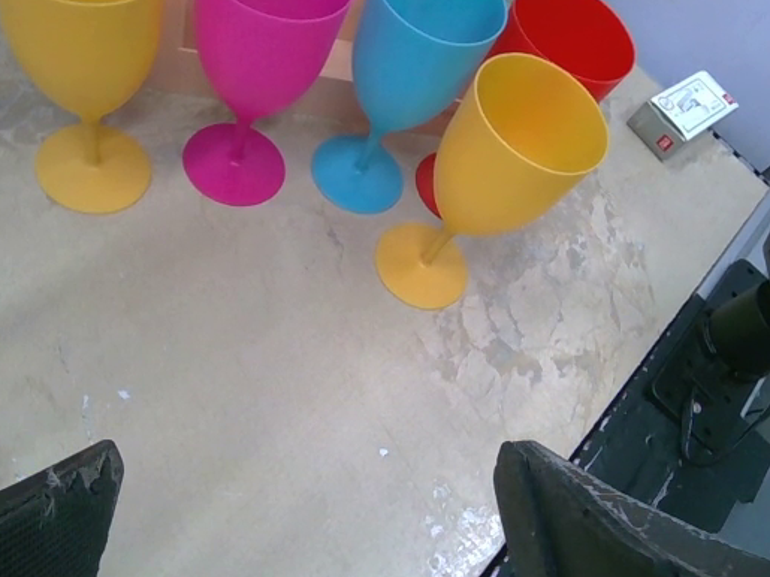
If the gripper drifted off the pink goblet at (268, 21) and ended up over the blue goblet at (422, 56), which way did it drift, left or right?
right
For a person standing opposite the camera and facing it, which side of the pink goblet at (268, 21) is the yellow goblet at (506, 183) on from their point of view, right or left?
left
Which image direction, left or right, takes a centred tool toward the yellow goblet at (506, 183)?
right
With pixel rows counted downward from the top edge, which has the smaller row number, the yellow goblet at (506, 183) or the blue goblet at (422, 56)?
the blue goblet
